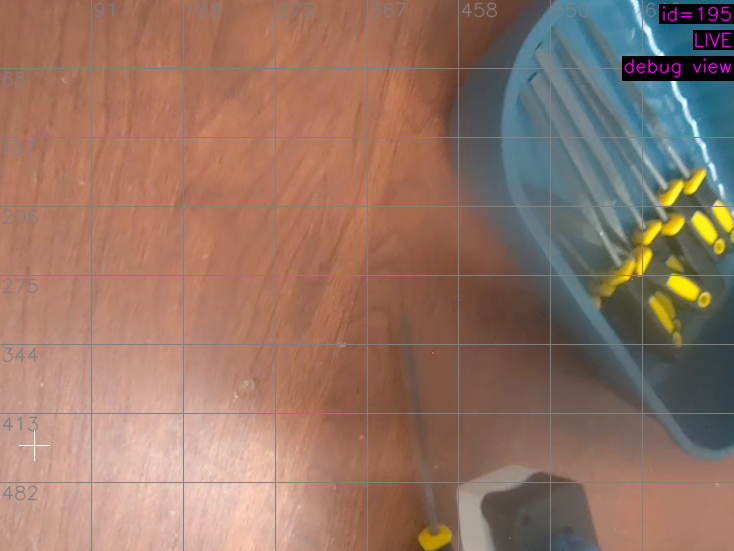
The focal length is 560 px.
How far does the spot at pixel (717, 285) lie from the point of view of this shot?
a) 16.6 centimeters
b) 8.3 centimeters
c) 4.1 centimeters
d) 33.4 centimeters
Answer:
d)
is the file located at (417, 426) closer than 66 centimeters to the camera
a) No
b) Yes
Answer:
b)
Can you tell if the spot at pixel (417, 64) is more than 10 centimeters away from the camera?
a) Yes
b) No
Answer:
a)
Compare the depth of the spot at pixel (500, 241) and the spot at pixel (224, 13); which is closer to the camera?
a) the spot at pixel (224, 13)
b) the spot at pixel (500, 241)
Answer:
a)
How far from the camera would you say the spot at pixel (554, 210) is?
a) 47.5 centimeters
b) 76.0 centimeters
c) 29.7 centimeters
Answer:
c)
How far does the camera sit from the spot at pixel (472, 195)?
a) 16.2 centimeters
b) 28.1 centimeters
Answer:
b)
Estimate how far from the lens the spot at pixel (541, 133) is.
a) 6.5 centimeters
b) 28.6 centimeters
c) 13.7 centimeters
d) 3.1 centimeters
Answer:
b)
